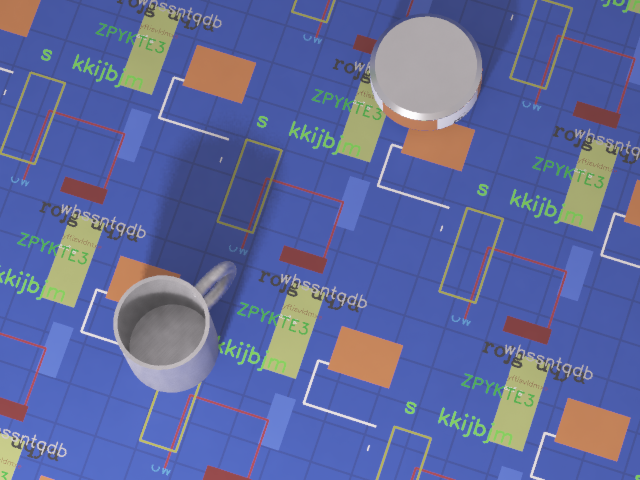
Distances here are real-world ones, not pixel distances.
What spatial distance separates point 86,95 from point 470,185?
303 millimetres

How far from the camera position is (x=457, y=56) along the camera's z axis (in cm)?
198.7

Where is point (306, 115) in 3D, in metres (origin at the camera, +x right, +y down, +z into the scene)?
(-0.010, -0.095, 2.017)

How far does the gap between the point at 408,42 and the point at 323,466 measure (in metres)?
0.326

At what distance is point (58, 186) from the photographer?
6.596 ft

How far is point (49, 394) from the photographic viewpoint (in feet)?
6.462

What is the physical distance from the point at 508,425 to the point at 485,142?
219 millimetres

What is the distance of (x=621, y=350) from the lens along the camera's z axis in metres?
1.960

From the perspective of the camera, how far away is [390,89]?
1.982 metres

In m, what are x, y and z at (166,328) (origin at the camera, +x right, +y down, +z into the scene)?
(-0.115, 0.066, 1.975)

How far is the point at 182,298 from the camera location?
6.409 feet

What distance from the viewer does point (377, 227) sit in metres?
1.992

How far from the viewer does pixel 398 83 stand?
78.08 inches

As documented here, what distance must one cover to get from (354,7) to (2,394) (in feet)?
1.317
